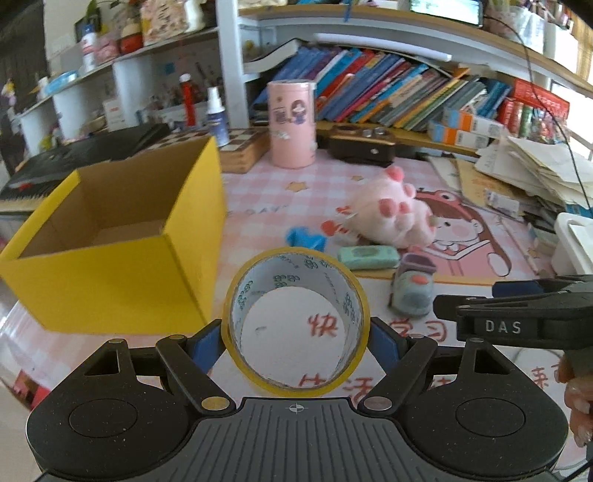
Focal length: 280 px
[INFO] more distant of the point at (264,101) / the point at (450,273): the point at (264,101)
[INFO] greater camera distance (the point at (83,217), the point at (396,337)): the point at (83,217)
[INFO] camera range to the point at (135,122): 68.8 centimeters
[INFO] 3D distance between the point at (264,101) and the point at (396,337): 63.0 centimeters
[INFO] the point at (204,470) to the point at (83,217) straight line: 43.2 centimeters
[INFO] more distant of the point at (119,262) / the point at (204,470): the point at (119,262)
